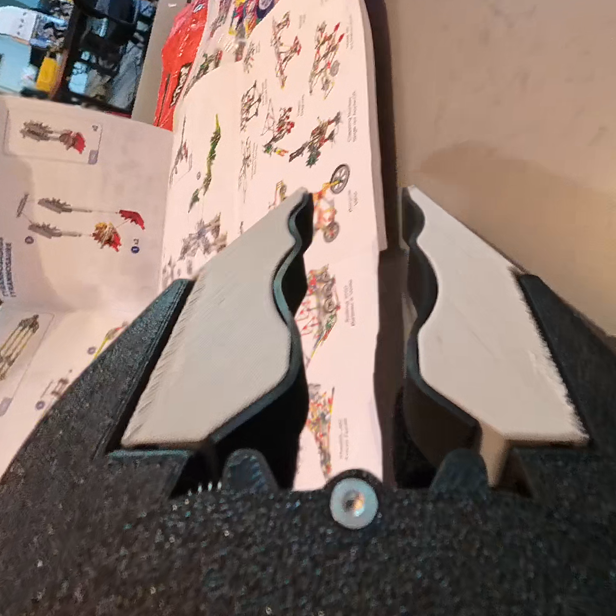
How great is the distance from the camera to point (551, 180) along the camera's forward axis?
12.3 centimetres

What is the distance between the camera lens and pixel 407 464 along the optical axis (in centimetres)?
16.3

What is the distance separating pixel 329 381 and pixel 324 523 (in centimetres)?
13.1

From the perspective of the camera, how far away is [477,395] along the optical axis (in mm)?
68

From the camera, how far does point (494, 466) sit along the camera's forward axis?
6.5 cm

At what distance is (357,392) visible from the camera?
17.2 centimetres

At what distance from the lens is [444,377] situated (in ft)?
0.236

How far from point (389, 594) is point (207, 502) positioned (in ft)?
0.077

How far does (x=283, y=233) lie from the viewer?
0.109 metres

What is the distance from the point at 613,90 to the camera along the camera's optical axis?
0.108 m

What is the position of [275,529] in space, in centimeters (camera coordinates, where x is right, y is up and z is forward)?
(-0.3, -2.5, 5.5)

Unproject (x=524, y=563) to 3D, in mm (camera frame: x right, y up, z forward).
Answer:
(25, -28, 49)

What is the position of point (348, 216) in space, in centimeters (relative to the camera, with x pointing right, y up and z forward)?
(2.0, 4.3, 18.2)

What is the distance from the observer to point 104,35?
142.63 inches

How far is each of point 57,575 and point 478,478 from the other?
0.172 feet
